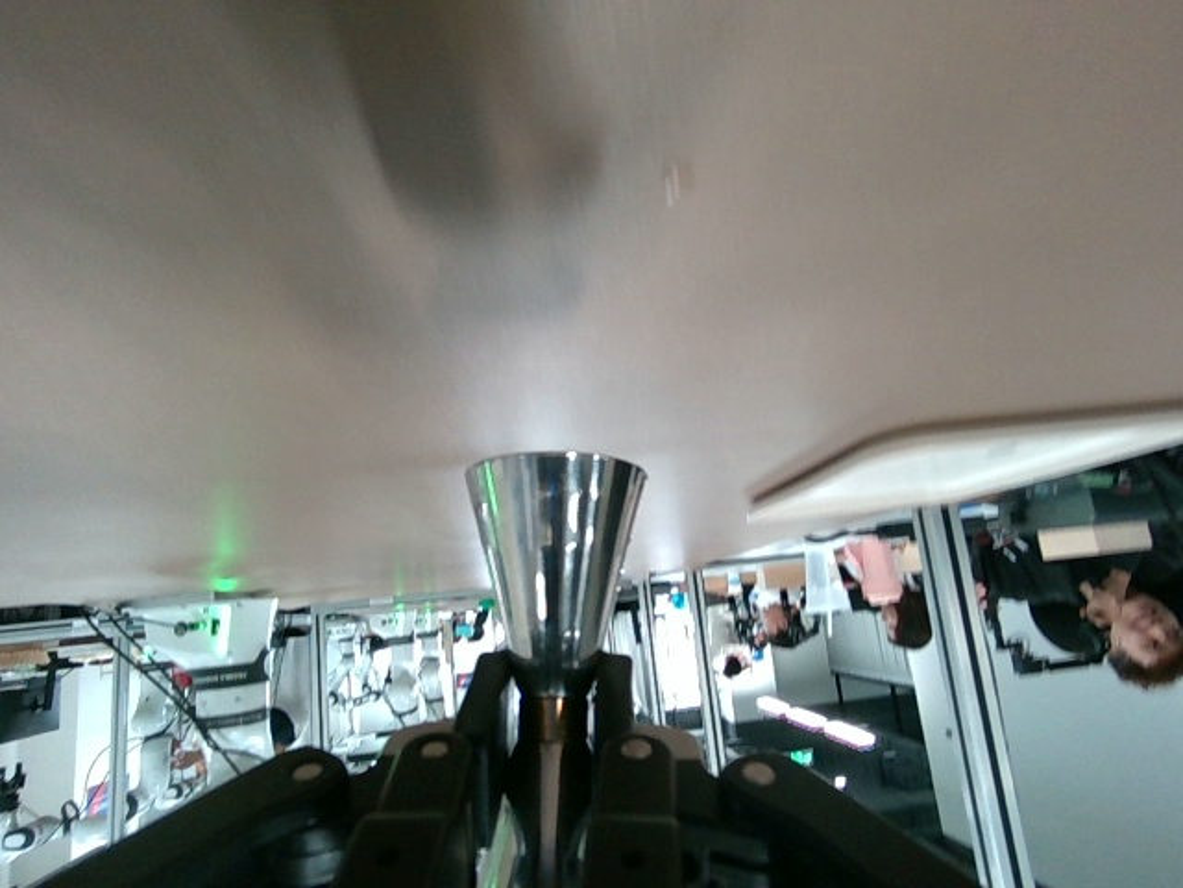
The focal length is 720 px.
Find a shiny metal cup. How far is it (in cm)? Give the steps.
Pixel: (557, 513)
Endpoints: (512, 651), (561, 454)
Apparent span = sqrt((561 - 512)**2 + (651 - 454)**2) = 203 px
Actual span ~ 4.2 cm
Distance = focal length * actual span / apparent span = 720 * 4.2 / 203 = 14.9 cm
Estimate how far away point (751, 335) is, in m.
0.232
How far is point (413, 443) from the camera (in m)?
0.322
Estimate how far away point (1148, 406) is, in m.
0.418
